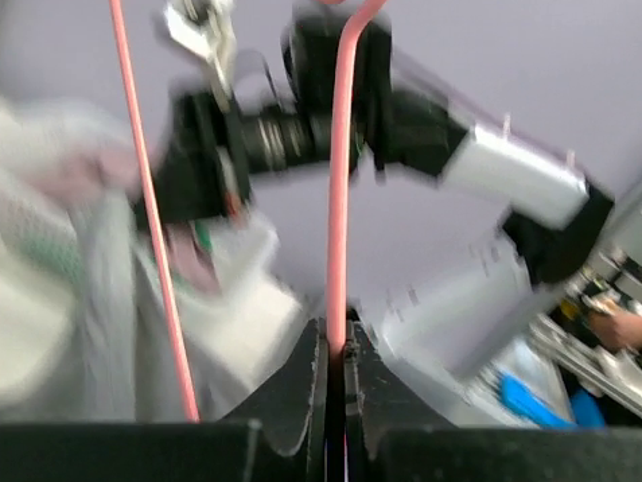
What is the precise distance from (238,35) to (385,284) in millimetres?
479

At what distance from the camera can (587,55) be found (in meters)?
0.736

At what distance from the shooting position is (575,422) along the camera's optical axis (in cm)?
107.3

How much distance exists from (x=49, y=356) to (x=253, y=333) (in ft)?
0.915

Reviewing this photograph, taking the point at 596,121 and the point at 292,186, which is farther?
the point at 292,186

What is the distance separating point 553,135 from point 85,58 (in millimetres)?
775

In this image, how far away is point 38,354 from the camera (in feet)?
1.759

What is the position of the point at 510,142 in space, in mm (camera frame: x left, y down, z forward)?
(-173, -90, 474)

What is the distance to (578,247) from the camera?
54.7cm

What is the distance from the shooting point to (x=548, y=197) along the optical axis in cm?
51.2

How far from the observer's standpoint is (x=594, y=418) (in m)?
0.980

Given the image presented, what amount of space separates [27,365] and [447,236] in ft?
2.065

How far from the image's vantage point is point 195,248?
73.4 cm

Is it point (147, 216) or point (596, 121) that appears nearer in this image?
point (147, 216)

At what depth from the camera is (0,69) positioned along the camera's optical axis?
0.958 metres

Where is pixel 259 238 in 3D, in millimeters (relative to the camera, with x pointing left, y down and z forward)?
(91, -2, 788)
